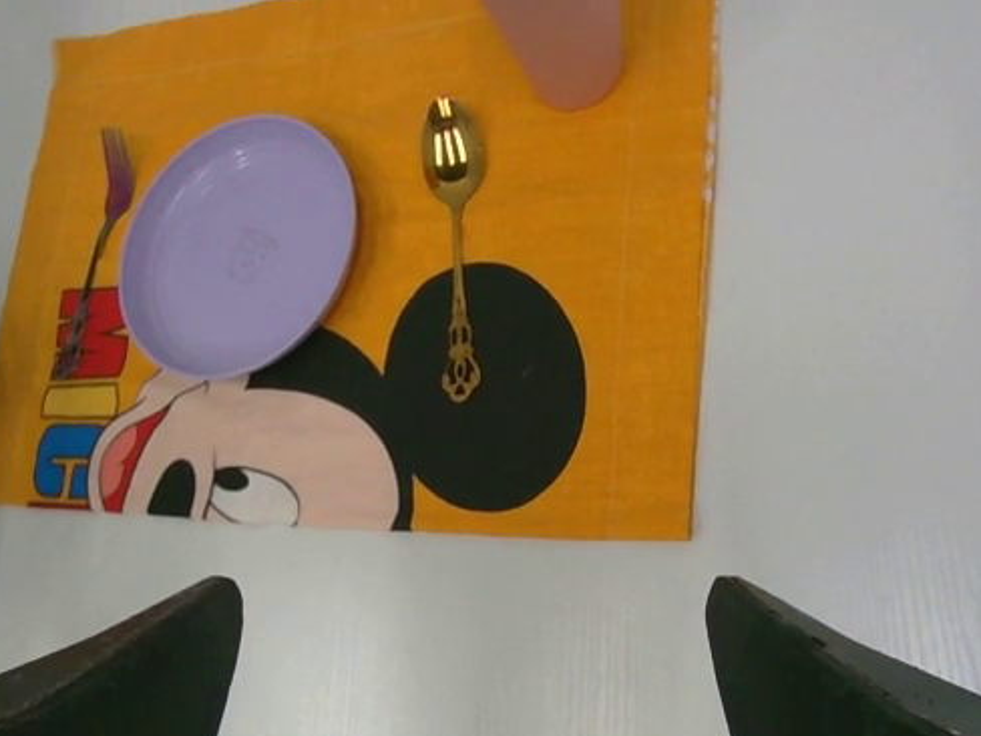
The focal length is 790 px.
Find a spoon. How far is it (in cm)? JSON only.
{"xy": [453, 143], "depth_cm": 51.0}
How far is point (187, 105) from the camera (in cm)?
62.6
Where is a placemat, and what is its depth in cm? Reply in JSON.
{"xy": [585, 224], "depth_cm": 49.1}
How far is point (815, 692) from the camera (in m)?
0.104
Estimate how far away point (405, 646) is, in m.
0.481
